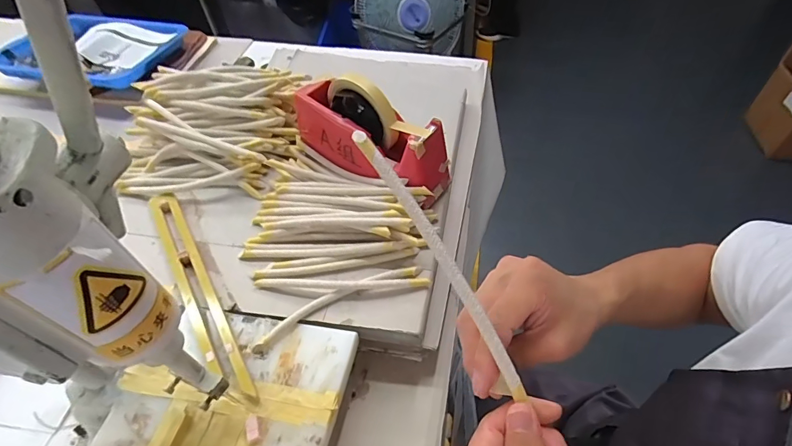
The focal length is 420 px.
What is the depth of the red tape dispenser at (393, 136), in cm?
51.9
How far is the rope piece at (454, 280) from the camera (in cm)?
26.2
